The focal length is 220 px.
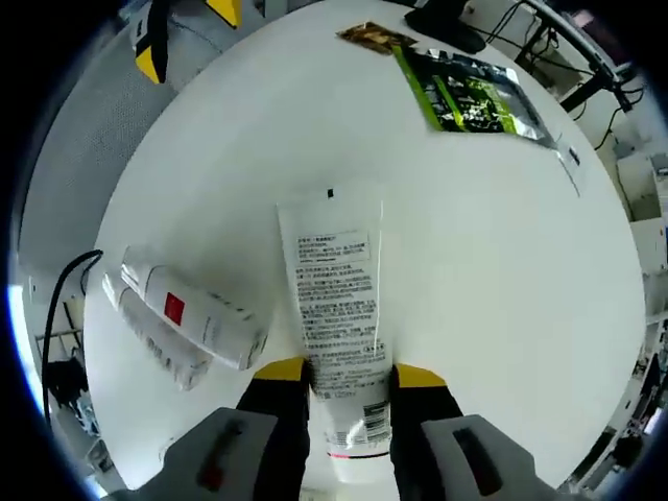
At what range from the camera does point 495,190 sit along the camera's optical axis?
0.13 meters

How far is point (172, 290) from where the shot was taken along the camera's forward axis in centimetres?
9.3

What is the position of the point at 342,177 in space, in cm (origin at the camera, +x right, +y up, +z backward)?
(-0.3, 5.0, -12.5)

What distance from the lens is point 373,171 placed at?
0.12 metres

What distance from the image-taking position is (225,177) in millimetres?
124

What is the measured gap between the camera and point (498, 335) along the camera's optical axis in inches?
4.84

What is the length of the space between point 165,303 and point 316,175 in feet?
0.38

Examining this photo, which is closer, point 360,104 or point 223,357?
point 223,357

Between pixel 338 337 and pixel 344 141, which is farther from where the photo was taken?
pixel 344 141

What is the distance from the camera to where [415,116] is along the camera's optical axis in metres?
0.13

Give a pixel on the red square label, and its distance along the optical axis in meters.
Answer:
[174, 308], 0.091 meters

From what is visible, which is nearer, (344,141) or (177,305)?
(177,305)

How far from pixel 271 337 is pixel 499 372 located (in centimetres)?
16.3

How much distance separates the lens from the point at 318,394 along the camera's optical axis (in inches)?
3.69

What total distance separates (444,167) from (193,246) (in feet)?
0.57

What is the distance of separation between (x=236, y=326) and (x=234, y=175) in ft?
0.31

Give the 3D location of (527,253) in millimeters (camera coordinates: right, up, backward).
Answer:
(135, 7, -125)

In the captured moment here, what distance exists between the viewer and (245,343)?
0.306 feet
